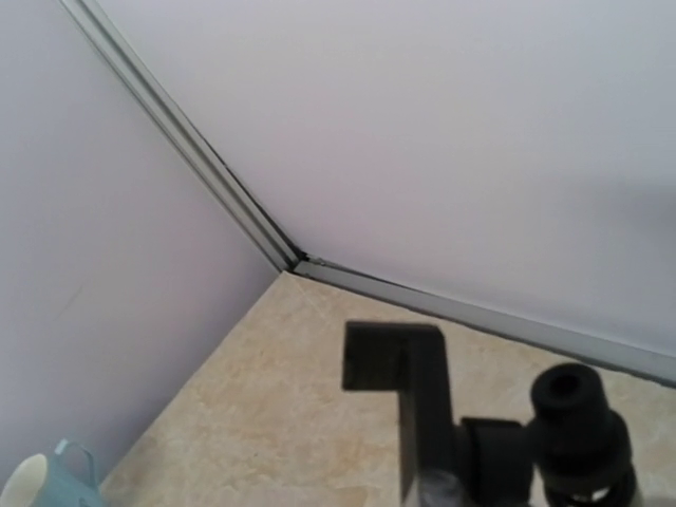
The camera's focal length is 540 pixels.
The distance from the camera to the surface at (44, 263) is 60 cm.
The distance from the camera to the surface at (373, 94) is 39 cm.
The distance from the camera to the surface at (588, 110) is 27 cm.
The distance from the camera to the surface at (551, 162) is 32 cm.
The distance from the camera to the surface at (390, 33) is 33 cm.
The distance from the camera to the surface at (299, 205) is 65 cm.
